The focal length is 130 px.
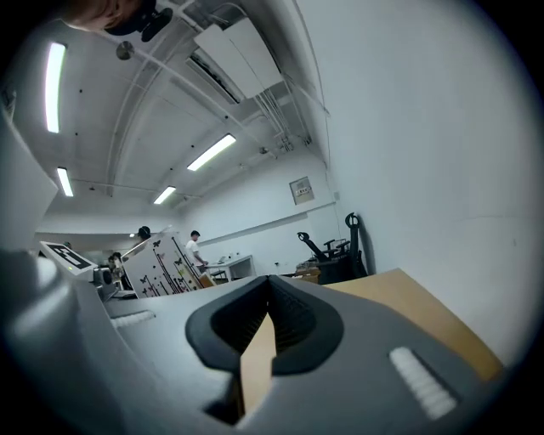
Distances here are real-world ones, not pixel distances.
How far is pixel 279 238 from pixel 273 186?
4.255 ft

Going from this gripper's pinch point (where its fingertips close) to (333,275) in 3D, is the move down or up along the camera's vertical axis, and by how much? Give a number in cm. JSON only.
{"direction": "down", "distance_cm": 63.3}

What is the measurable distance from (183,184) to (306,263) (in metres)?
4.162

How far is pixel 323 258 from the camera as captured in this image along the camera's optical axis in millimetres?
1860

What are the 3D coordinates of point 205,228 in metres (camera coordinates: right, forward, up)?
(-2.247, 4.291, -0.544)

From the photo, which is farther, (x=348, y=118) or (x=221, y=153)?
(x=221, y=153)

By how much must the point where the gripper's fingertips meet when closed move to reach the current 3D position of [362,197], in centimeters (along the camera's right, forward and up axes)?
(84.7, 89.9, 19.8)

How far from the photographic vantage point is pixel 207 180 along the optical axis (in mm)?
3743

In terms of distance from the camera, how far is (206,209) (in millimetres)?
4267

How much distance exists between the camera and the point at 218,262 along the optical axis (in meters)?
3.156

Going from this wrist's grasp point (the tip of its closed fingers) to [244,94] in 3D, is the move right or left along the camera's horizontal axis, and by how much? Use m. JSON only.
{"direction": "left", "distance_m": 0.297}

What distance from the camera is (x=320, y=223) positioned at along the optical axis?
2667 mm

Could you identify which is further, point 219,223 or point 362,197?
point 219,223

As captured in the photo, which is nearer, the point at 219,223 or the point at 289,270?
the point at 289,270

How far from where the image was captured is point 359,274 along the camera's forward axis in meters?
1.075

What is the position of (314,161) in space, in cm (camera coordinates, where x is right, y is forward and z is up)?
(104.5, 271.9, 117.5)

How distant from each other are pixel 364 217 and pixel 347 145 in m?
0.703

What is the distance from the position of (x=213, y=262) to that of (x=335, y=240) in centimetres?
387.2

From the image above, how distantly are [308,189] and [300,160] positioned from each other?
73.1 cm

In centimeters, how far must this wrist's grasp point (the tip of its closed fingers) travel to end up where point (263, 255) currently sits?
338.3

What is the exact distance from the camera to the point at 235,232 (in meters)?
3.662

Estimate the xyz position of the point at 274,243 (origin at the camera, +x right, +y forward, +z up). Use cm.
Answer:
(13.4, 319.6, -75.1)

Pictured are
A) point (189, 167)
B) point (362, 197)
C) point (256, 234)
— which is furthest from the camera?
point (256, 234)

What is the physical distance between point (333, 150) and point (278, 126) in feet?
4.399

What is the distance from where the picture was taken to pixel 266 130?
8.016 feet

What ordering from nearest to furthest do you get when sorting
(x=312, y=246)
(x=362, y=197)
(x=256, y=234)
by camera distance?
(x=362, y=197)
(x=312, y=246)
(x=256, y=234)

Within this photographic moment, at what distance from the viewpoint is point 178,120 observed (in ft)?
5.807
